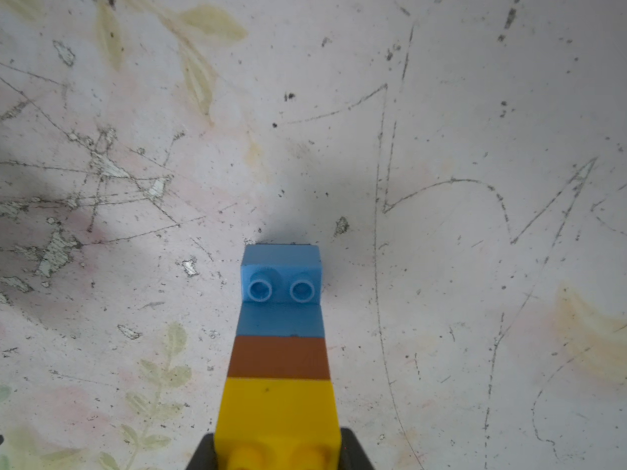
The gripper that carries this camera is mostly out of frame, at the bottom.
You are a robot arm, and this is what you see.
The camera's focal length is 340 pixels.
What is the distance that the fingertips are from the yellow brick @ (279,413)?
Approx. 0.5in.
